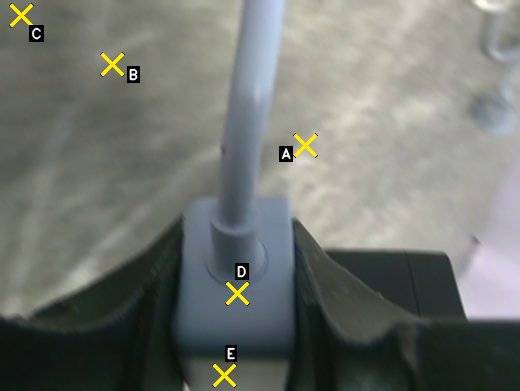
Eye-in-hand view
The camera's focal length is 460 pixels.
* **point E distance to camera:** 0.11 m
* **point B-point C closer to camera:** Point C
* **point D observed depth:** 0.11 m
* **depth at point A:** 0.27 m
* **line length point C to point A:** 0.17 m
